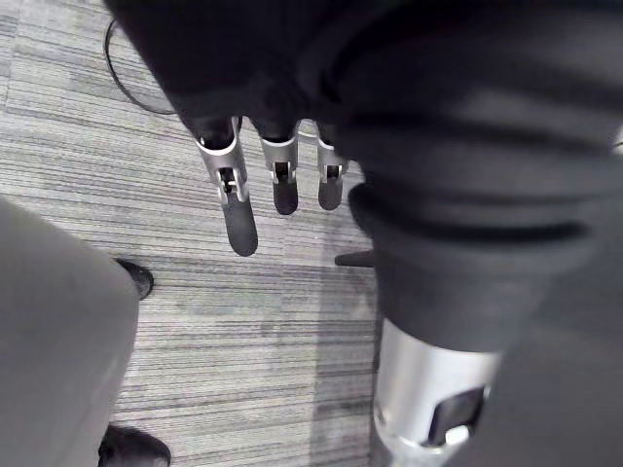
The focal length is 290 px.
estimated 3D distance, the surface at column 170, row 342 to the surface at column 199, row 397 ... 11.4 centimeters
range offset the surface at column 53, row 130 behind the surface at column 308, row 75 ... 40.2 centimeters
measured depth of the surface at column 199, row 397 ... 53.3 centimeters
Distance (the surface at column 92, row 227, the surface at column 53, row 130) ... 16.1 centimeters
the surface at column 383, row 353 camera range ... 6.8 centimeters
